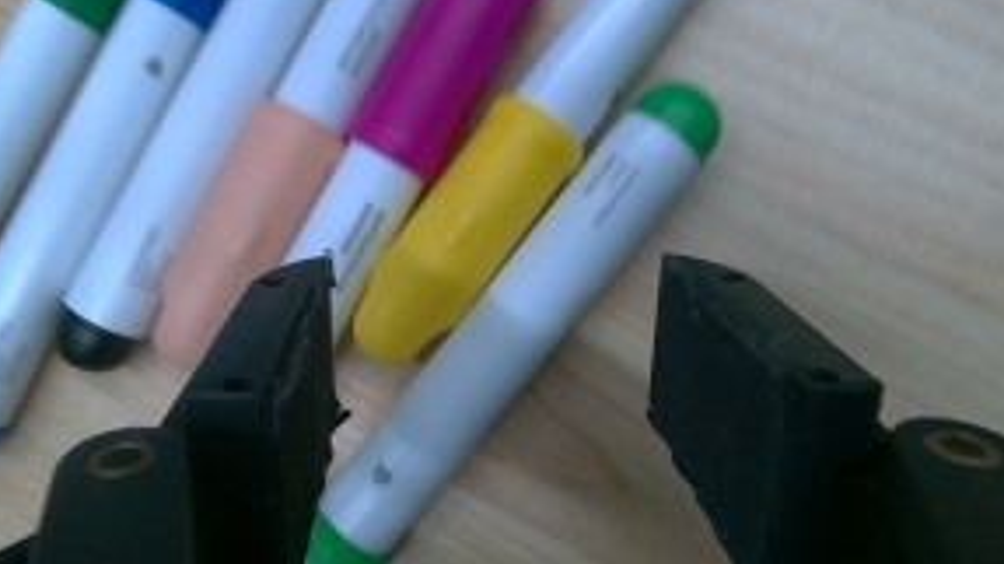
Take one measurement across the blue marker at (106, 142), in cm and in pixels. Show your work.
True span ≈ 1.4 cm
Opposite edges: (62, 119), (134, 156)
Span in pixels = √((134 − 62)² + (156 − 119)²) = 81 px
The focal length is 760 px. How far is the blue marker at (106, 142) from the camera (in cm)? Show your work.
Distance from the camera = focal length × true span / span in pixels = 760 × 1.4 / 81 = 13.1 cm
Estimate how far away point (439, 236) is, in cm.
12.1
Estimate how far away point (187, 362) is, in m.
0.130
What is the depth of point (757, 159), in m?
0.129
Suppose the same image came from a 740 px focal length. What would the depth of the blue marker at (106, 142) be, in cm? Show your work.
Distance from the camera = focal length × true span / span in pixels = 740 × 1.4 / 81 = 12.8 cm
